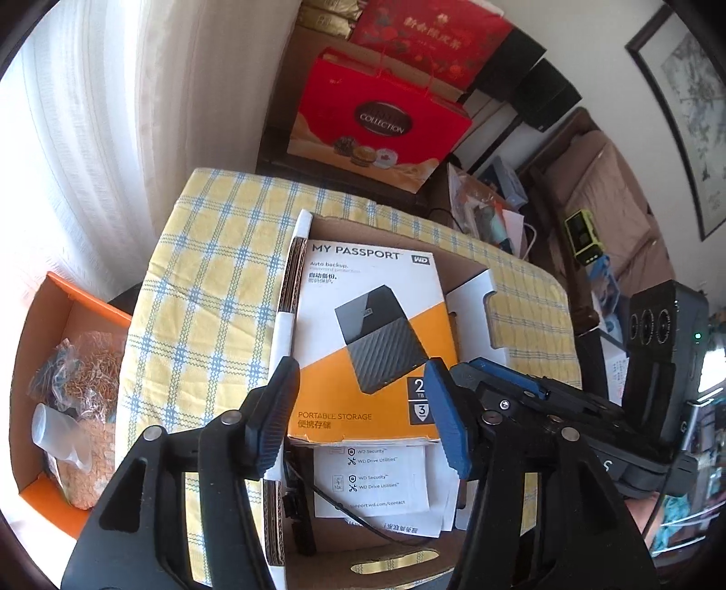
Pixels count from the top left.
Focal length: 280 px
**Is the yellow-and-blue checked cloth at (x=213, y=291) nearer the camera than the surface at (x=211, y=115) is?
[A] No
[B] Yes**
[B] Yes

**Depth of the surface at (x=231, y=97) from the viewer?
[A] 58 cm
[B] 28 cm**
[B] 28 cm

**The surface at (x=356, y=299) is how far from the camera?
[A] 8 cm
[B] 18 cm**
[B] 18 cm

